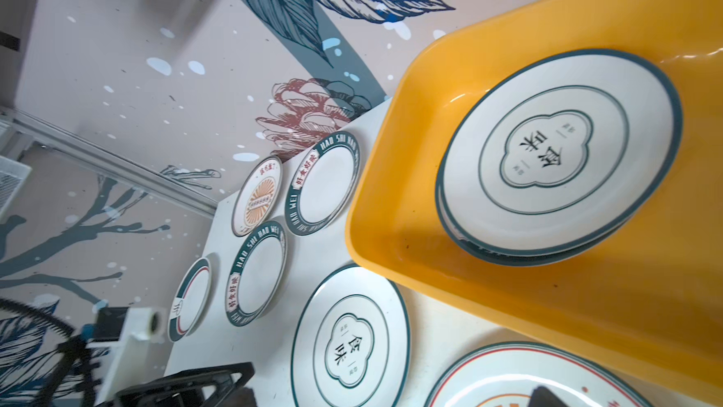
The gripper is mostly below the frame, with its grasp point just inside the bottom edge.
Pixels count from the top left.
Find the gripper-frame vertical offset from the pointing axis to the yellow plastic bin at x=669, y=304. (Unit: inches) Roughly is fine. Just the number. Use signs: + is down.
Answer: 1
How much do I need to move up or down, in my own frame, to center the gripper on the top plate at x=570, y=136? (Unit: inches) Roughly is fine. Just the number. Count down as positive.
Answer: -2
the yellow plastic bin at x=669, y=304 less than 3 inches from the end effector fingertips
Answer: no
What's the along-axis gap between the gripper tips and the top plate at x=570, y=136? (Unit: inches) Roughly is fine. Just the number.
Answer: 7
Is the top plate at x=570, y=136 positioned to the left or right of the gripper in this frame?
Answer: right
